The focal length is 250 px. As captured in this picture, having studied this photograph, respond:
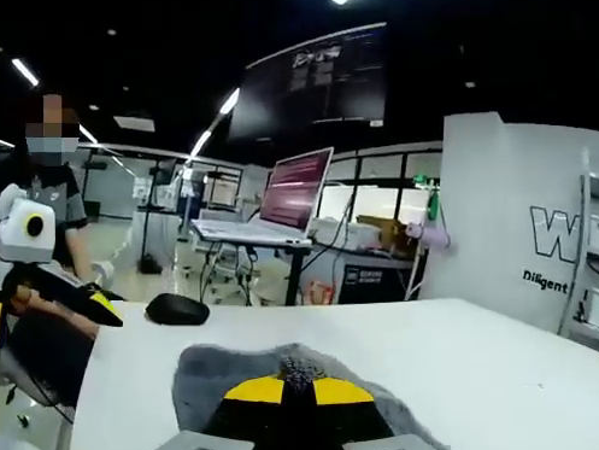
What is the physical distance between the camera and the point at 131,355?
216mm

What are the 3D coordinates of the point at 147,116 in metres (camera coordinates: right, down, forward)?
(-2.903, -2.199, 3.987)

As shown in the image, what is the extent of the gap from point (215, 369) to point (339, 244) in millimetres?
2036

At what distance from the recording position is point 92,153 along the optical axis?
170.91 inches

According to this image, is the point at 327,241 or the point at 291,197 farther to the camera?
the point at 327,241

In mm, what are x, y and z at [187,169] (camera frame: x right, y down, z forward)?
(-2688, -1396, 5647)

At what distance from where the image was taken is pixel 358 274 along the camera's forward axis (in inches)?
84.96

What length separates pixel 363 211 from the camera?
4.246m

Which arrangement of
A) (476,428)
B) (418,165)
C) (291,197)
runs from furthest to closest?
(418,165)
(291,197)
(476,428)

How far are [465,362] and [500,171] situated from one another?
2527 mm

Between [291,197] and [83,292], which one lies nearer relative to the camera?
[83,292]

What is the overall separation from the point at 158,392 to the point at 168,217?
3274 millimetres

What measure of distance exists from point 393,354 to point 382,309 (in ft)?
0.841

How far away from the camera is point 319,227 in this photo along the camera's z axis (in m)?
2.431

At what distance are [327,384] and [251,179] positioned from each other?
19.064 ft

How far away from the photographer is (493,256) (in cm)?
192.7

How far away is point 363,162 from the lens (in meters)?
4.431

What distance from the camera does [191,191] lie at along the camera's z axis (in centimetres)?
554.1

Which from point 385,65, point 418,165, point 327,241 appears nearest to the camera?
point 385,65

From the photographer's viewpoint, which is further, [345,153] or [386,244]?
[345,153]

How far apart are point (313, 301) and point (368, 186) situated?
2708mm

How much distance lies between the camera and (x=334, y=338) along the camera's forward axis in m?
0.388

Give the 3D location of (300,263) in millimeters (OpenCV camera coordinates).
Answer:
(4, 120, 781)
